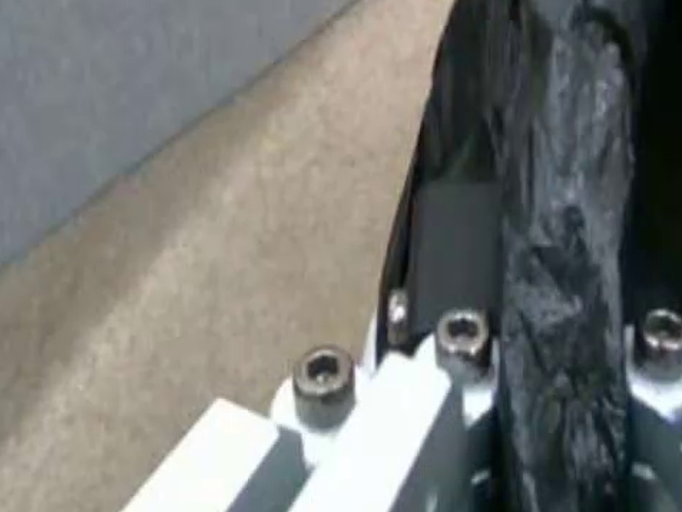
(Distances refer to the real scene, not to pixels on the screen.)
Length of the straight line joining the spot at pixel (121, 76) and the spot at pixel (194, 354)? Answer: 14.8 cm
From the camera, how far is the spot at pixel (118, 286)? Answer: 51.6 cm
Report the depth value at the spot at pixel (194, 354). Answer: 49.5 cm
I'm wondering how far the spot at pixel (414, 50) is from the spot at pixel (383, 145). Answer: 8.3 cm
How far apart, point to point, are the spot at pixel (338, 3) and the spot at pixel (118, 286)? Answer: 24.7 cm
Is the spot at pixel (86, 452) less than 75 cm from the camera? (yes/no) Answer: yes
